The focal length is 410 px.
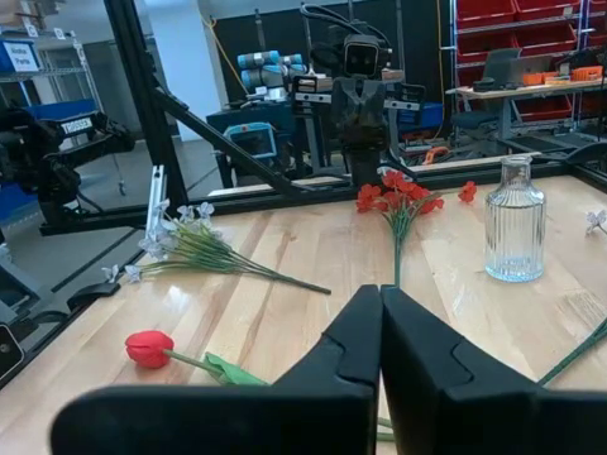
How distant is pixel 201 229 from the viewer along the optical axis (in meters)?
0.650

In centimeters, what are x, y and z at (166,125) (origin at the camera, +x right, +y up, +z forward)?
(-23.6, 17.6, 73.1)

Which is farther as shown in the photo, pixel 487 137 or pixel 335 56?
pixel 487 137

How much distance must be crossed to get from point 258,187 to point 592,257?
0.594 metres

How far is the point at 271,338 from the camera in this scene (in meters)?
0.395

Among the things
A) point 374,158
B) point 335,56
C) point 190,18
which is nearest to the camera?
point 335,56

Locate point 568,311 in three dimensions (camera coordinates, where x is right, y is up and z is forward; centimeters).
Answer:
(23.9, -7.6, 34.5)

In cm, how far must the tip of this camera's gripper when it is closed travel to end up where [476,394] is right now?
5.5

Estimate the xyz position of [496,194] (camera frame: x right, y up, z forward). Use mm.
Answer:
(201, 35, 407)

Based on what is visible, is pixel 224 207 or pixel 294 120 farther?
pixel 294 120

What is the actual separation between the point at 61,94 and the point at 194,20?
5.368 ft

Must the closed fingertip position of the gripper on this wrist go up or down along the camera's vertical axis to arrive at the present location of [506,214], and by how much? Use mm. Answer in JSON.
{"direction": "up", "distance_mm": 32}

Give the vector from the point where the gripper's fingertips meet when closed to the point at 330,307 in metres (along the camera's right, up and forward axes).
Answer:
(0.008, -0.065, 0.317)

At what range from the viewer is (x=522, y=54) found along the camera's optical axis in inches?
136.10

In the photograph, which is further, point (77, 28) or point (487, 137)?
point (77, 28)

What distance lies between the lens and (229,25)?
14.246 ft

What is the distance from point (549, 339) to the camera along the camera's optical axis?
1.044ft

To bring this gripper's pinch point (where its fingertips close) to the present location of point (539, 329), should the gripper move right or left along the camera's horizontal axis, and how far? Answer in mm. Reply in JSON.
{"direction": "right", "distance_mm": 182}

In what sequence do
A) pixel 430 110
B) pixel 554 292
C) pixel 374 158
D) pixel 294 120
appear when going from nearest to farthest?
pixel 554 292, pixel 374 158, pixel 294 120, pixel 430 110

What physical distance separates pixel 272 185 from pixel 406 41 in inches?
151.24

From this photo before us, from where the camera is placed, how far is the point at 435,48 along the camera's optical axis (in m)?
3.929

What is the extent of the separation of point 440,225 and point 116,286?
446 mm

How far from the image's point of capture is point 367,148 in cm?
70.4

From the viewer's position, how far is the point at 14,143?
0.726m

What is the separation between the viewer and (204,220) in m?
0.726

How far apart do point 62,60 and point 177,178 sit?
419.7cm

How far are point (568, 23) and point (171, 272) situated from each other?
166.70 inches
